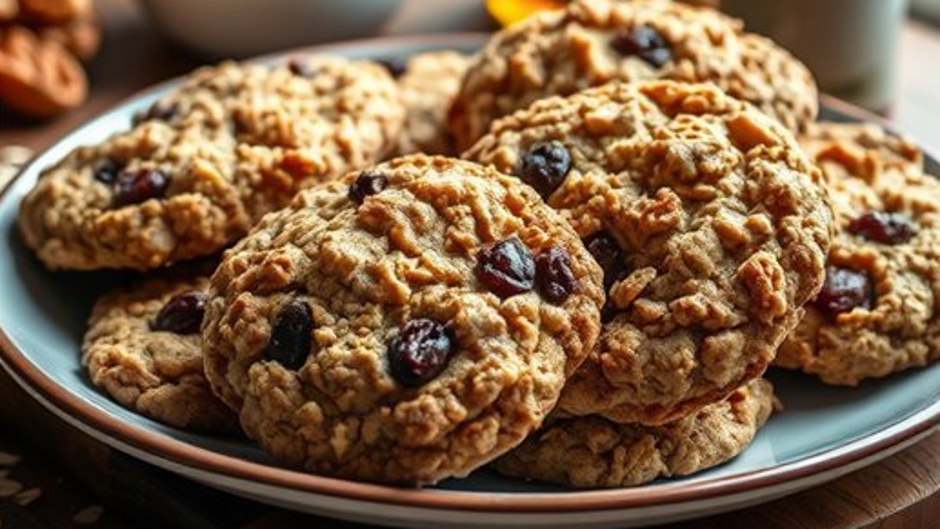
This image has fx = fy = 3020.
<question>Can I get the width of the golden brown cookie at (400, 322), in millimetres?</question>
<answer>I'd estimate 85mm.</answer>
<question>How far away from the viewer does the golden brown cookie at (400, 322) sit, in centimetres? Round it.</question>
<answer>It's about 64cm away.</answer>
